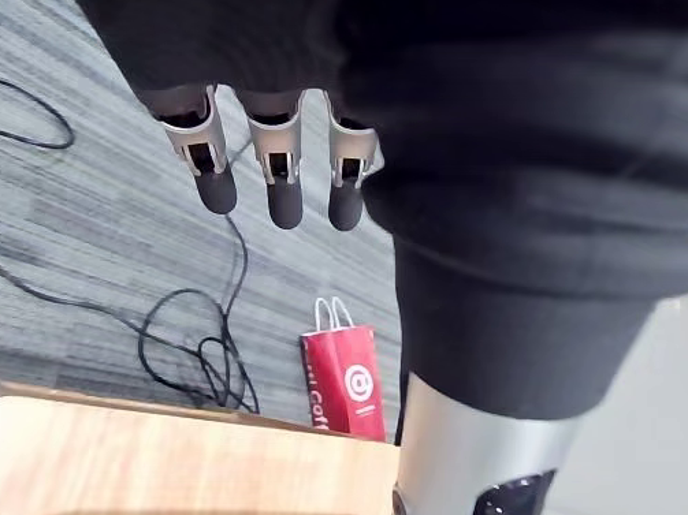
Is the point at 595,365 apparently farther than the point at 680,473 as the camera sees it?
No

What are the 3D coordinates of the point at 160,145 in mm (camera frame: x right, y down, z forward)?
(-283, -172, 666)

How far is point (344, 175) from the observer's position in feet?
0.530

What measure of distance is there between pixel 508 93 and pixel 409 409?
0.052 meters

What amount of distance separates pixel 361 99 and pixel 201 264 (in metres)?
0.675

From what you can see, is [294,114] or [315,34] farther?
[294,114]

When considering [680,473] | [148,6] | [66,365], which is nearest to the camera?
[148,6]

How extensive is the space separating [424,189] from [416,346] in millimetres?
27

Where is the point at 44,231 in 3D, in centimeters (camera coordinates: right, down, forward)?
(-37.5, -3.1, 54.0)

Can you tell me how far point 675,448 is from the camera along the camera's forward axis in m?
1.075

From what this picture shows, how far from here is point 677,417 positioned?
1097mm

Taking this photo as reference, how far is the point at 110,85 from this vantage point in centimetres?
61.8

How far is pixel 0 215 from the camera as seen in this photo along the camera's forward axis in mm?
513

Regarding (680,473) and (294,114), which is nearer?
(294,114)

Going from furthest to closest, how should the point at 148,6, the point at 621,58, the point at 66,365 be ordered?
the point at 66,365
the point at 148,6
the point at 621,58

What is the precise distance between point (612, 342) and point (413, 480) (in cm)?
4.3

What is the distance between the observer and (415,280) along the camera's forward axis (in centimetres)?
6.4

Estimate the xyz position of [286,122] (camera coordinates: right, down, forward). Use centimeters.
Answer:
(-1.9, -4.5, 14.1)

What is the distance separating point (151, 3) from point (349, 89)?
3.4 centimetres

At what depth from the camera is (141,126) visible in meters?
0.646

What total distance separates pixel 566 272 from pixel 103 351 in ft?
2.093

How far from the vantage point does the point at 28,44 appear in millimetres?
551

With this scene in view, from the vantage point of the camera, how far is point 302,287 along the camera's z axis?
830 millimetres
